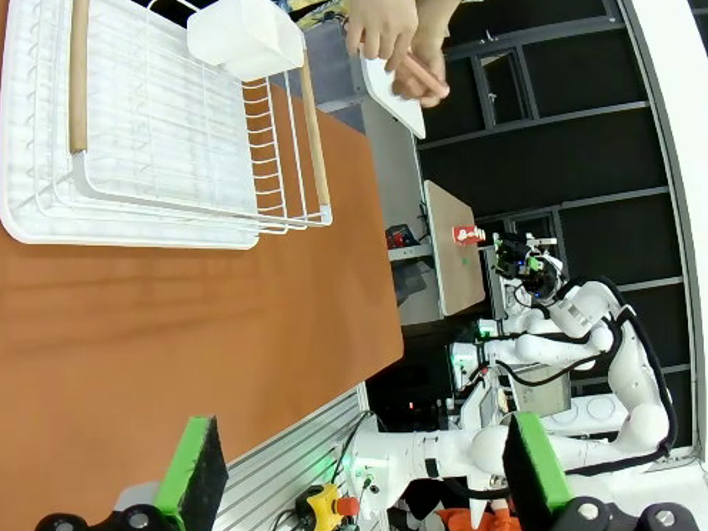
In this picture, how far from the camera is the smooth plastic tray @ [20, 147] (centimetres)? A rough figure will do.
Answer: 40 centimetres
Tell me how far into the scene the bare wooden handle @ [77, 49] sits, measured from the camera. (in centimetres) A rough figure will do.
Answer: 33 centimetres
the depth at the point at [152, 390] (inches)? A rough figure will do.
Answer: 20 inches
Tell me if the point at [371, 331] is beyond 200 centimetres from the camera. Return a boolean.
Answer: False
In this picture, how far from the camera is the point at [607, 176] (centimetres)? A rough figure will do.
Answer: 454 centimetres
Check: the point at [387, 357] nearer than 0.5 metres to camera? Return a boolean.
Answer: False
